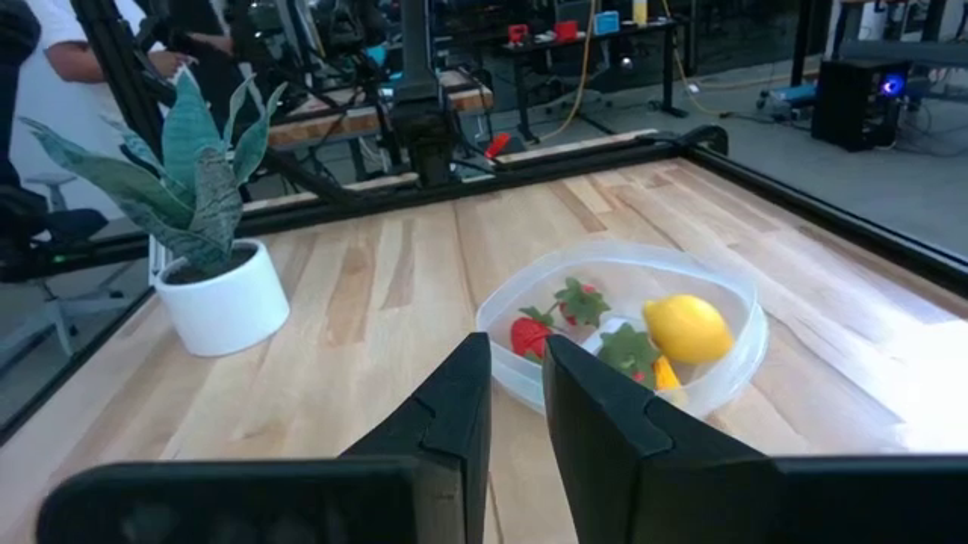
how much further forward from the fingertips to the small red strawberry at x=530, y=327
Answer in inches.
approx. 8.4 inches
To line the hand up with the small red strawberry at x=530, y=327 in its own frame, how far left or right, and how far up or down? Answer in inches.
right by 0.9 inches, then down by 4.0 inches
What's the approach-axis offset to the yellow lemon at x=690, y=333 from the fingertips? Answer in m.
approx. 0.181 meters
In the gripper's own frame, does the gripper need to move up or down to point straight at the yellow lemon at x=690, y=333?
down
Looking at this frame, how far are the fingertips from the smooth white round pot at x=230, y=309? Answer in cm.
approx. 39.3 centimeters
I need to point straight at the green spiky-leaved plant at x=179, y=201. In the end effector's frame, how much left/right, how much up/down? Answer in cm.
left by 25.6 centimeters, then down by 3.0 centimeters
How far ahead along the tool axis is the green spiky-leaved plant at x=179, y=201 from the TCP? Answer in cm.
approx. 29.2 centimeters
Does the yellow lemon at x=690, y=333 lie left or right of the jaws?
right
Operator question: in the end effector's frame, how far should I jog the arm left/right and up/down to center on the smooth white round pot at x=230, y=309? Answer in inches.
left by 9.1 inches, then down by 4.9 inches
